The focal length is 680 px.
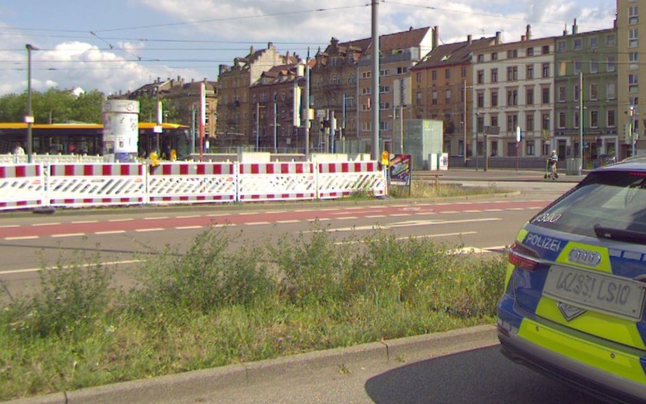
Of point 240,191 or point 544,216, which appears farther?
point 240,191

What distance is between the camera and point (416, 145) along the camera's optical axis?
56722 mm

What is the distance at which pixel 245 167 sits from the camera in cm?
1737

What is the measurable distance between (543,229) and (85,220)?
11.2 meters

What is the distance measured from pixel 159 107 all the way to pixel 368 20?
17.1 meters

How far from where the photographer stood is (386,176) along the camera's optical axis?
63.8 ft

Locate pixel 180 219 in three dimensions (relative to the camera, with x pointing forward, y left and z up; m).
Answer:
(13.61, 2.75, -0.29)

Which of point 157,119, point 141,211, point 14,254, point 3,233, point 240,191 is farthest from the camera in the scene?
point 157,119

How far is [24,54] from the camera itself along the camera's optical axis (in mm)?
23337

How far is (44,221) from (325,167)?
25.0ft

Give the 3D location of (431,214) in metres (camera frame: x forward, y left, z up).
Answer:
(14.31, -2.33, -0.23)

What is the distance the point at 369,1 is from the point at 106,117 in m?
9.18

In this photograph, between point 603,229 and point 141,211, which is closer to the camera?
point 603,229

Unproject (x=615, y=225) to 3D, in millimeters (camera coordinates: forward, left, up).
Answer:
(3320, -1476, -113)

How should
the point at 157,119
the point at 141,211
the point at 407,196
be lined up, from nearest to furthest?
the point at 141,211 < the point at 407,196 < the point at 157,119

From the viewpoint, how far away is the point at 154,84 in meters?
35.6

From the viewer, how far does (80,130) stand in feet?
128

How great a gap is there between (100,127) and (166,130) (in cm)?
1761

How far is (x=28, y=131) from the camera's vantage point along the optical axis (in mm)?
40973

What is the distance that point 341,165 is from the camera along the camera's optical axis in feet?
60.6

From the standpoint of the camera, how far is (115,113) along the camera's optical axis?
21456 mm

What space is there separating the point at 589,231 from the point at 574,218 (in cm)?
39

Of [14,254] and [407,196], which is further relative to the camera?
[407,196]
